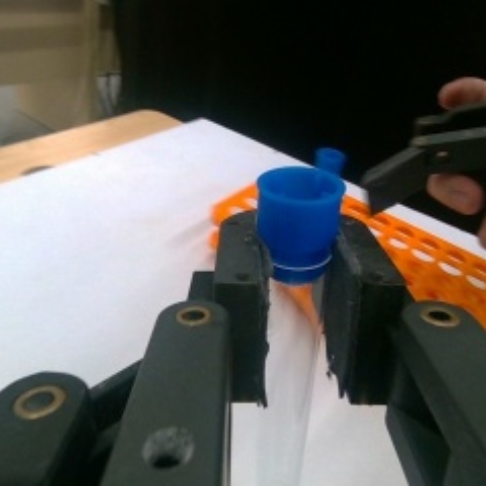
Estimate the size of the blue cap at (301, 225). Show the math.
Physical size ≈ 2.7 cm
Edge pixels: (301, 167), (301, 282)
Size in the image = 282 - 167 = 115 px
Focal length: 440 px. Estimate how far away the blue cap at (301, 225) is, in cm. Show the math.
Distance = focal length · physical size / size in the image = 440 · 2.7 / 115 = 10.3 cm
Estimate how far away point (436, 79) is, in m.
0.95
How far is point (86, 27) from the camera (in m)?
1.65
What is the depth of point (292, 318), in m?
0.10
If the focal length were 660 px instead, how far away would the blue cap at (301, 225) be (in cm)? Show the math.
Distance = focal length · physical size / size in the image = 660 · 2.7 / 115 = 15.5 cm
